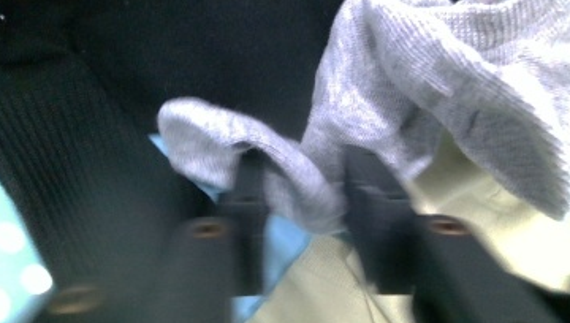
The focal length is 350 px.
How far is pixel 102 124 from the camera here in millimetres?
129

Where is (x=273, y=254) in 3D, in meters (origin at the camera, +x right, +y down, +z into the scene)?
(-0.005, 0.039, 0.148)

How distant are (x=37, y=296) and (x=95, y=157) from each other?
0.050m

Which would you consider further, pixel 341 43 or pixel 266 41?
pixel 266 41

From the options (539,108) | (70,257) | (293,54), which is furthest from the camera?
(293,54)

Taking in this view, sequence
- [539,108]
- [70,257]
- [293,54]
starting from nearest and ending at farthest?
[539,108]
[70,257]
[293,54]

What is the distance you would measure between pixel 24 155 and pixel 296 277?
11.0 centimetres

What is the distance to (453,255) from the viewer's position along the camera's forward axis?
0.062 meters

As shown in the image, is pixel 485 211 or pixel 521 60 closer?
pixel 521 60

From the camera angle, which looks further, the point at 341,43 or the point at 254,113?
the point at 254,113

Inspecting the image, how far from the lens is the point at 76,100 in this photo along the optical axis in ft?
0.414

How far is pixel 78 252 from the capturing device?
0.110 m

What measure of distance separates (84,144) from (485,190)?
0.159 metres

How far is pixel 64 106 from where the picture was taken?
123 millimetres

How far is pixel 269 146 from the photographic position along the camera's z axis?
0.318 feet

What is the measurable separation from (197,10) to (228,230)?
100 mm

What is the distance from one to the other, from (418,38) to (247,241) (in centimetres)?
6.5

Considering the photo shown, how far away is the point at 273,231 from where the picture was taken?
0.485 feet

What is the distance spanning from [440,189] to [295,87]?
0.243ft

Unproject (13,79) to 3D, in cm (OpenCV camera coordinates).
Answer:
(-9.4, -2.8, 11.5)

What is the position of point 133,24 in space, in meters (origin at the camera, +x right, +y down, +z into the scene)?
(-0.060, -0.055, 0.134)

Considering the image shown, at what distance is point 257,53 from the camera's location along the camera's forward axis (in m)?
0.136

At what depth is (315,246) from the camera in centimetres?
14.5
